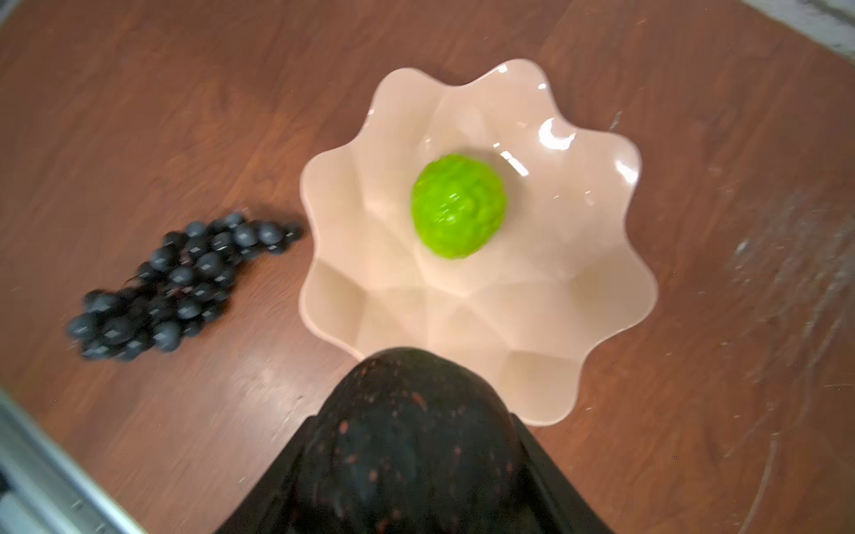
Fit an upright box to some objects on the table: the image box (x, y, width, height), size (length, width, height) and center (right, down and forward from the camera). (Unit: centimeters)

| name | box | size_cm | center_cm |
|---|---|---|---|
| black grape bunch | [67, 213, 235, 149] | [17.2, 7.1, 6.6] | [-20.2, 0.6, 24.7] |

